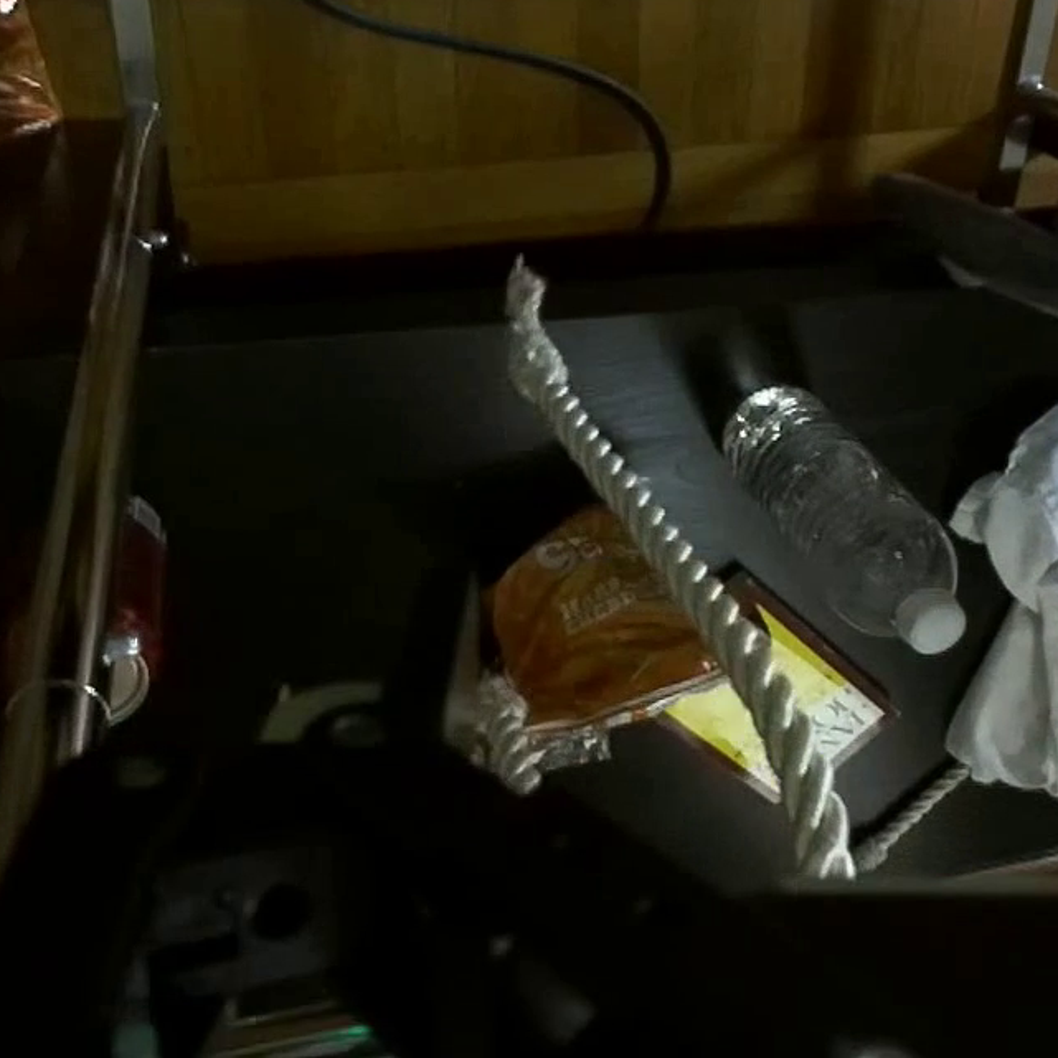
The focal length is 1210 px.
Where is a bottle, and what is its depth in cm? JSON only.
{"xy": [849, 515], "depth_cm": 57.3}
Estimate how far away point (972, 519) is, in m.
0.740
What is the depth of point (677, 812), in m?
0.811
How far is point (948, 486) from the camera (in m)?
0.746
